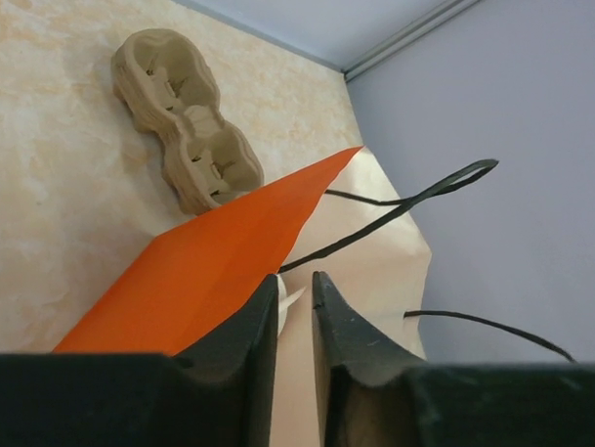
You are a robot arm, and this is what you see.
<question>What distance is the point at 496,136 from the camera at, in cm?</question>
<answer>Approximately 79 cm.</answer>
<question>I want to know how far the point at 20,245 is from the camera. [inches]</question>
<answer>14 in or so.</answer>
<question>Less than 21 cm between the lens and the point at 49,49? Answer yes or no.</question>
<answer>no</answer>
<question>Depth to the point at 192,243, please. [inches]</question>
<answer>Roughly 14 in.</answer>
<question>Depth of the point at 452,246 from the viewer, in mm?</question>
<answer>The point at 452,246 sits about 855 mm away.</answer>
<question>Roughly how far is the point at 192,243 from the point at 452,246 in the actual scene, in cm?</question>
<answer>Close to 65 cm.</answer>
